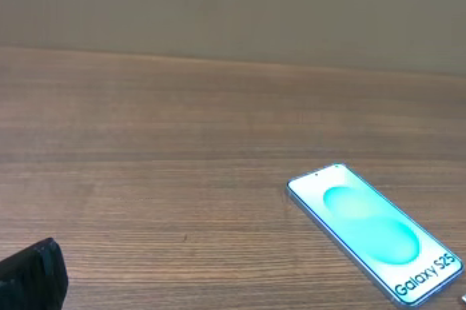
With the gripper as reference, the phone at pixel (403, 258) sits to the right.
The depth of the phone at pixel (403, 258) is 32.7 cm.
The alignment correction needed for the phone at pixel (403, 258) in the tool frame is 9.3 cm right and 17.2 cm down.
